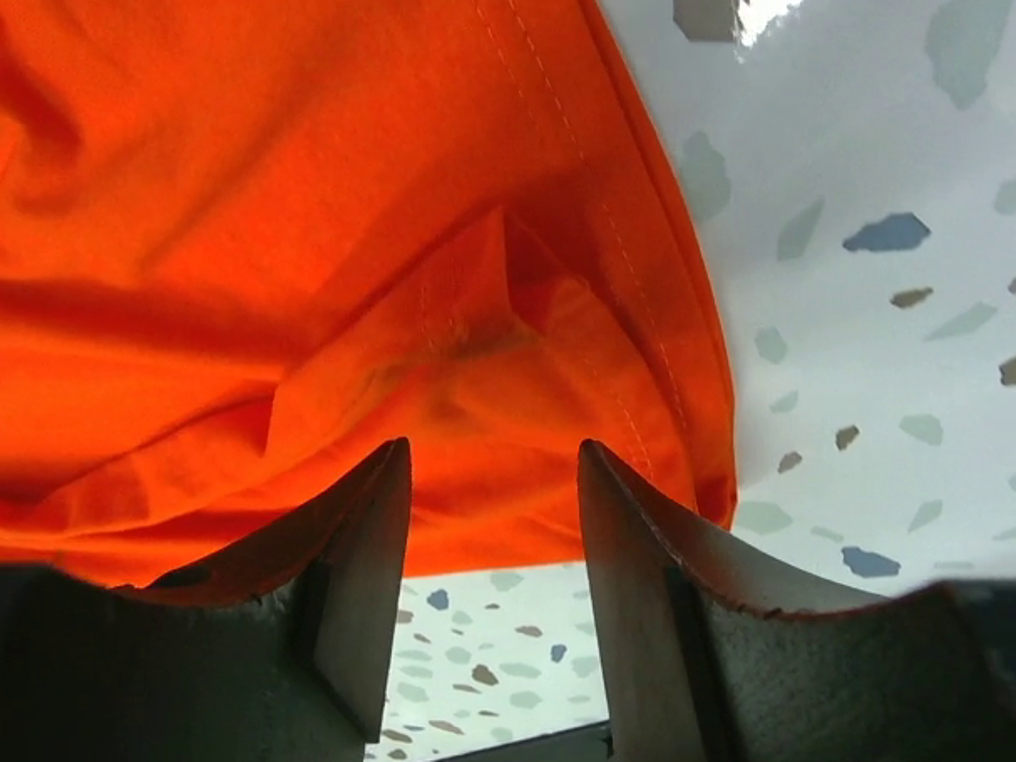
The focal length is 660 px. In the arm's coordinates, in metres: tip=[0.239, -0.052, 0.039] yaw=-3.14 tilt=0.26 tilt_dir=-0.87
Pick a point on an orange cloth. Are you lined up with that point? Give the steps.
Orange cloth: at (290, 215)
Where the gripper would land: (508, 390)
Error right in the picture ~ -0.053 m
Error up in the picture ~ 0.041 m
Picture right, in the arm's axes = (cos(yaw), sin(yaw)) = (cos(-3.14), sin(-3.14)) = (-1.000, -0.002)
Picture up, in the arm's axes = (-sin(yaw), cos(yaw)) = (0.002, -1.000)
Move = error right * picture right + error up * picture up = -0.053 * (-1.000, -0.002) + 0.041 * (0.002, -1.000) = (0.053, -0.041) m
Goal = tip + move = (0.239, -0.052) + (0.053, -0.041) = (0.292, -0.093) m
Distance to move = sqrt(0.053**2 + (-0.041)**2) = 0.067 m
Lined up (within 0.02 m)? 0.067 >= 0.02, so no
